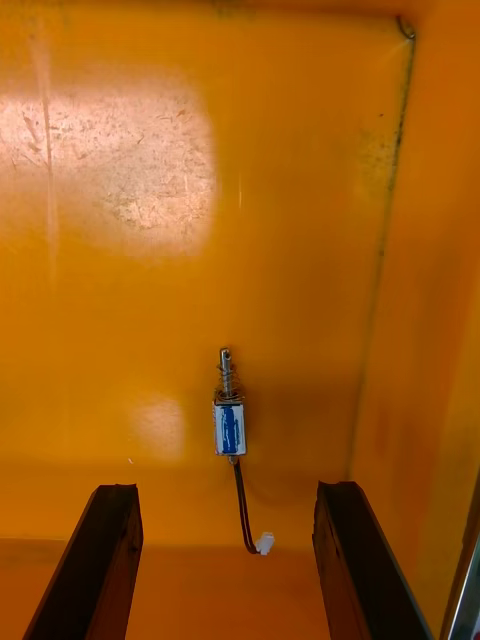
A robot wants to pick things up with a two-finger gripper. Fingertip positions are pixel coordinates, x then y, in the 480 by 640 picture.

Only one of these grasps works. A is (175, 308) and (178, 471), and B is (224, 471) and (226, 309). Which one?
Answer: B

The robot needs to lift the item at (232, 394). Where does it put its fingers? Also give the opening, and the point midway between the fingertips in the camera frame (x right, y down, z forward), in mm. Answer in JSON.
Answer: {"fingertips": [[190, 396], [266, 394]], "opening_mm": 38, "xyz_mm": [-1, 42, 196]}

